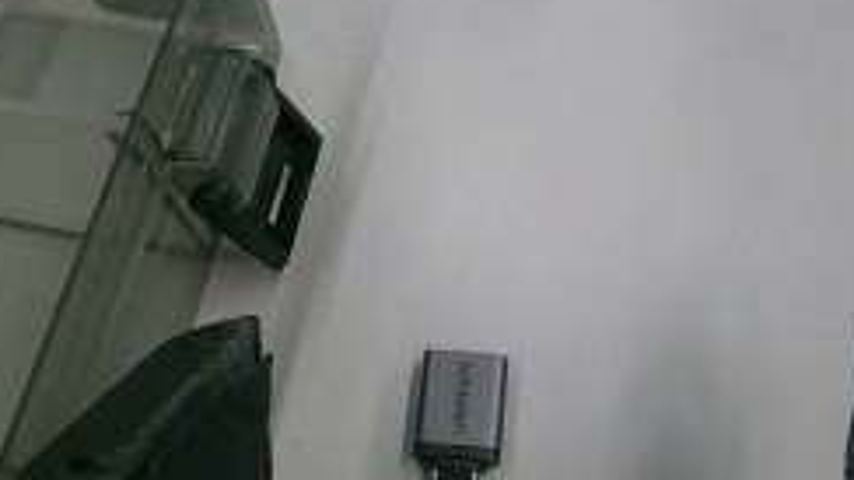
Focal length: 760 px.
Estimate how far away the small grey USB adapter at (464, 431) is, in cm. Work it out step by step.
True span ≈ 1.4 cm
Endpoints: (416, 427), (503, 436)
Apparent span = √((503 − 416)² + (436 − 427)²) = 87 px
Distance = focal length × true span / apparent span = 760 × 1.4 / 87 = 12.2 cm
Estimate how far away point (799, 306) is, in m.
0.143
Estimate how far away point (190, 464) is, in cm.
7.1
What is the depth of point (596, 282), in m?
0.143
